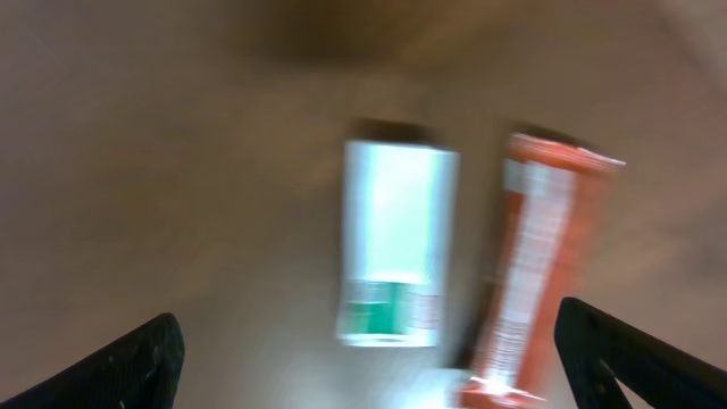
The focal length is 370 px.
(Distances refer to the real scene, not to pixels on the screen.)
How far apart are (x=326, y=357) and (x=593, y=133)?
24.0 centimetres

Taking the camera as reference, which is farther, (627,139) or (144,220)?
(144,220)

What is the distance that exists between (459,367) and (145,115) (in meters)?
0.28

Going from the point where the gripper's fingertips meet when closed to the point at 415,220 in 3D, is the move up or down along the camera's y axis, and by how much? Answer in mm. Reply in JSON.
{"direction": "up", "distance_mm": 23}

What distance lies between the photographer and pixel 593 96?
9.61 inches

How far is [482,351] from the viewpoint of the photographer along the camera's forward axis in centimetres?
25.6

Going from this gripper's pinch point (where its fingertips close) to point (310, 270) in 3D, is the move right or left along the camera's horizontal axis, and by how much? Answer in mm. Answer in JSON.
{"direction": "left", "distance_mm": 35}

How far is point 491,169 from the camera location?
25.0 cm

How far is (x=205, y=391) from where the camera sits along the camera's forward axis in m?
0.27

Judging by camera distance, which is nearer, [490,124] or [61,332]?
[490,124]

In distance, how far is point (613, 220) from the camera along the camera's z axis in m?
0.25

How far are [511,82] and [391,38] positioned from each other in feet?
0.28

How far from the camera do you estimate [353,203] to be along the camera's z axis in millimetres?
255

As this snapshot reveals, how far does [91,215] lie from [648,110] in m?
0.39

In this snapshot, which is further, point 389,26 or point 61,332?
point 61,332

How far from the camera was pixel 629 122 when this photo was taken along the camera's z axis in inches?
9.59

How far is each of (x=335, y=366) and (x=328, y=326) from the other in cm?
2.9

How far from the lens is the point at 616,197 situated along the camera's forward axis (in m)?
0.25

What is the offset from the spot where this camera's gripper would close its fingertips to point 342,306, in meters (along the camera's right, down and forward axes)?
(-0.012, 0.038, 0.165)

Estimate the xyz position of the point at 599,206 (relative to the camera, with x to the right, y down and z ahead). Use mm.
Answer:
(162, 2, 247)

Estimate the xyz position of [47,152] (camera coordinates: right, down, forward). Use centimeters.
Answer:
(-22.7, -3.6, 26.5)

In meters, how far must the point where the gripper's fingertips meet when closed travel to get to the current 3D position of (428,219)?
0.15

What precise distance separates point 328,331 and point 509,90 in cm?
20.7

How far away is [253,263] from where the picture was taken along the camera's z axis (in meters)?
0.26

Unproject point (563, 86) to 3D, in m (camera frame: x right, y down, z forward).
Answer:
(0.136, -0.078, 0.245)
